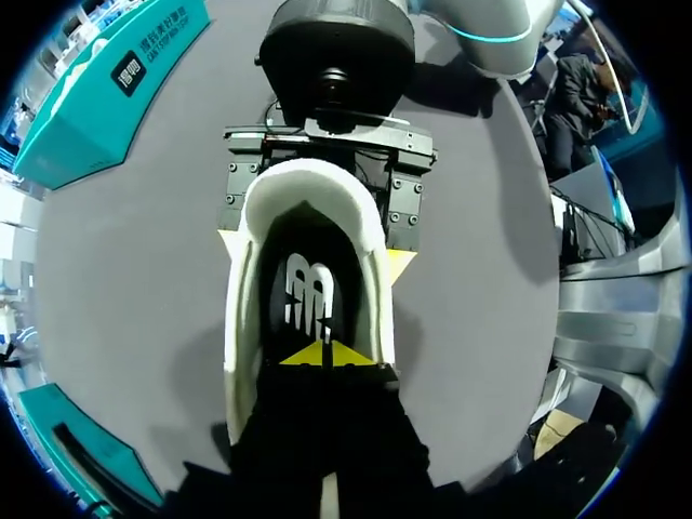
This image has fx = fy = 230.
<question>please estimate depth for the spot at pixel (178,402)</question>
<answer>~0.158 m</answer>
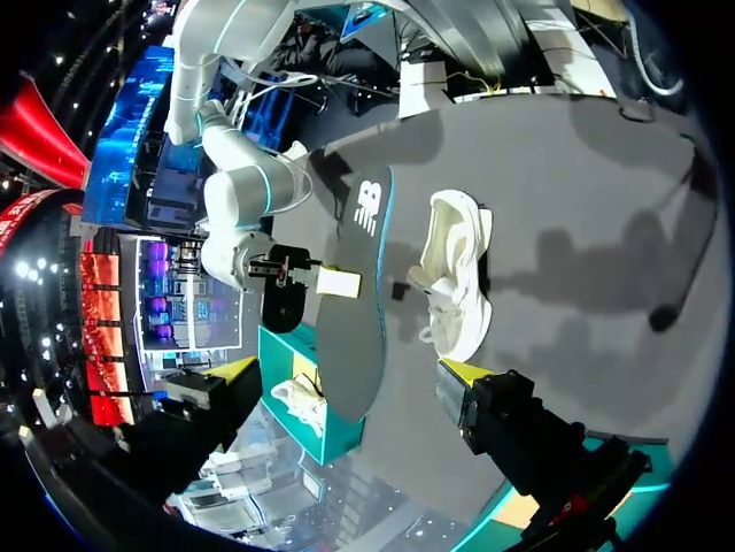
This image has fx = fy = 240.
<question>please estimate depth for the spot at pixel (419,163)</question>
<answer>~0.489 m</answer>
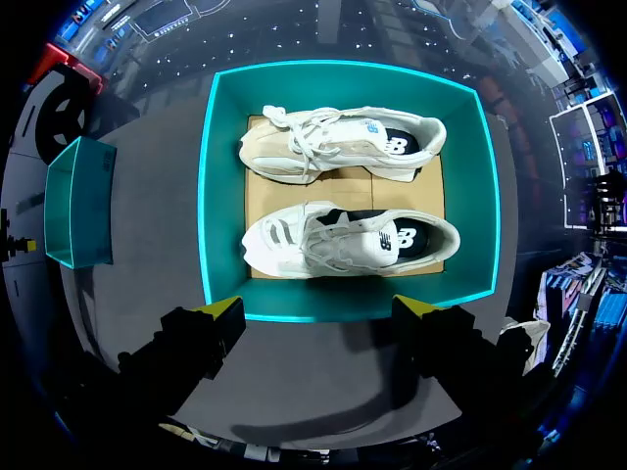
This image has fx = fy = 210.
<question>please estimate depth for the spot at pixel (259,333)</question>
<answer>~0.339 m</answer>
